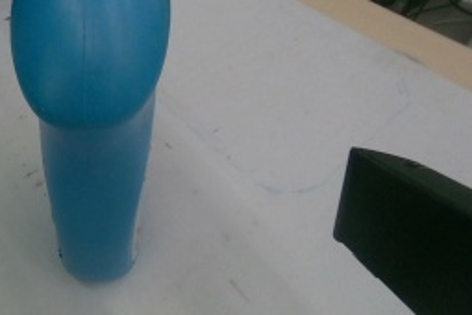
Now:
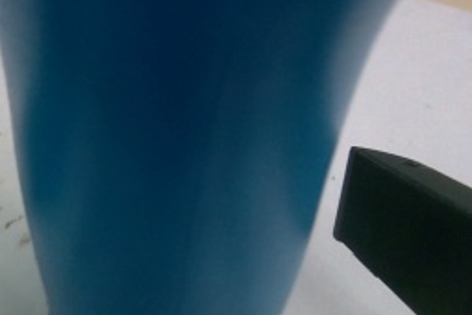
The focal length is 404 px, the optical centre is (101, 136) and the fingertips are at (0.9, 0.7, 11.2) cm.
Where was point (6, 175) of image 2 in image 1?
[28, 143]
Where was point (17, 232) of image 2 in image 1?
[35, 178]
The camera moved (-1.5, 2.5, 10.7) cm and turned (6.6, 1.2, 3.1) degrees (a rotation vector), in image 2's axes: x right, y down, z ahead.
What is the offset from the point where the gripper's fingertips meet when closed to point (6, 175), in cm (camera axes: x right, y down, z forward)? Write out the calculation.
Same point in image 1: (28, 143)
Lens distortion: small, but there's too little parallax to triangulate reliably
Depth ≈ 18.2 cm
Right of the camera = (x − centre x) × depth ÷ focal length = (6 − 101) × 18.2 ÷ 404 = -4.3 cm
Down from the camera = (y − centre y) × depth ÷ focal length = (175 − 136) × 18.2 ÷ 404 = 1.8 cm
Offset = (right, down, depth) − fingertips = (-4.3, 1.8, 18.2) − (0.9, 0.7, 11.2) = (-5.2, 1.1, 7.0) cm
If I closed now, would that point be between the fingertips? no
